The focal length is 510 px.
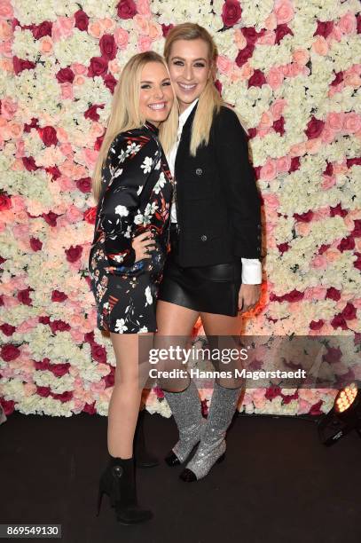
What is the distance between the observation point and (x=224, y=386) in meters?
2.81

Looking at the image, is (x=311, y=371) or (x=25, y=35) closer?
(x=25, y=35)

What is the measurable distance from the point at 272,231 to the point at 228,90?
0.90m

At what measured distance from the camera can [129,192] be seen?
2.17 meters

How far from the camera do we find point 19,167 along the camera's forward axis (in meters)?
3.17

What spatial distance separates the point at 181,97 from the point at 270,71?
76 centimetres

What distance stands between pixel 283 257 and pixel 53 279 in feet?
4.95

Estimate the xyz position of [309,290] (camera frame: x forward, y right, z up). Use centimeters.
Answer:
(340, 86, -13)

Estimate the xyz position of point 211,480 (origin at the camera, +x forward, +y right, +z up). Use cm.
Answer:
(291, 18, -119)

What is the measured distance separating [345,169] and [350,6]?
35.6 inches

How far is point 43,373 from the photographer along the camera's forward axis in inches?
139

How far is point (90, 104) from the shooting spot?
9.92ft

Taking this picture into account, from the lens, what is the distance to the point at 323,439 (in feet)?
10.8

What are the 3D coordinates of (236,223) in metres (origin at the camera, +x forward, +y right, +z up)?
(2.42, 0.27, 0.23)

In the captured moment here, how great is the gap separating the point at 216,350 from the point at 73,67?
1820mm

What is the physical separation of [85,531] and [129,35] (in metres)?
2.66

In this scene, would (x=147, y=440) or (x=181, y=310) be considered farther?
(x=147, y=440)

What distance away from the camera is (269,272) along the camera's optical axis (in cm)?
335

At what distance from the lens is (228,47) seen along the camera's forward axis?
291 cm

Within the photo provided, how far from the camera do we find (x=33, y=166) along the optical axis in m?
3.16
